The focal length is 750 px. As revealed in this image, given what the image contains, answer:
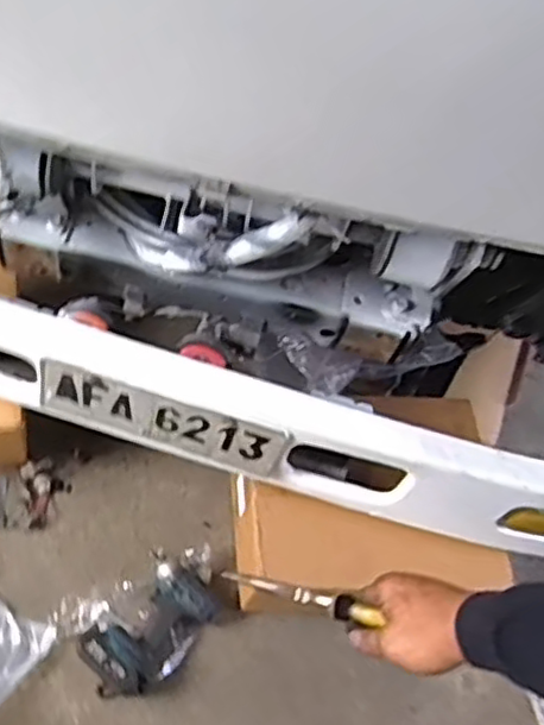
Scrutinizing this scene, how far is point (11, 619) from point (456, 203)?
983mm

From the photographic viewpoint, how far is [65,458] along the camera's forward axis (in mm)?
1407

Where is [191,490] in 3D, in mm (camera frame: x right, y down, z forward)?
(-162, 248, 1451)

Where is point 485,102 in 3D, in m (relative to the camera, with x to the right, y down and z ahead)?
(0.182, -0.230, 0.708)

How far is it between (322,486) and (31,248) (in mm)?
597

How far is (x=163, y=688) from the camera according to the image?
1.255m

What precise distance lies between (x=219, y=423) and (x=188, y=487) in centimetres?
35.9

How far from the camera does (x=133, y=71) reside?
2.323 feet

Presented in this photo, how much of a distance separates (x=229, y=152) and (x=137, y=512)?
0.832m

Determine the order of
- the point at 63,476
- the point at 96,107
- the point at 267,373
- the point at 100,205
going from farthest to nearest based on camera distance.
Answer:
the point at 267,373 → the point at 63,476 → the point at 100,205 → the point at 96,107

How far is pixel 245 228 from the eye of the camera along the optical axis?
0.968 meters

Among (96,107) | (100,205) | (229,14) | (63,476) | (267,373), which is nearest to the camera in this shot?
(229,14)

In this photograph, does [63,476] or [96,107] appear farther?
[63,476]

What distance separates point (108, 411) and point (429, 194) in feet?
1.970

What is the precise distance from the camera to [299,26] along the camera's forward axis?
654mm

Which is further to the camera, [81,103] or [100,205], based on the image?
[100,205]

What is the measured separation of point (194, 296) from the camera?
1.113 meters

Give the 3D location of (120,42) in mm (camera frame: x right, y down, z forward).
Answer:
(-143, -298, 682)

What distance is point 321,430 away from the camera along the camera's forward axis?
43.89 inches

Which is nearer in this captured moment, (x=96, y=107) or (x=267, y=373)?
(x=96, y=107)

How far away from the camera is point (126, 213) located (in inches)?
41.00

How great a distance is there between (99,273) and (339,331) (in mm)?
372

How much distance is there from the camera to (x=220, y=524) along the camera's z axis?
55.60 inches
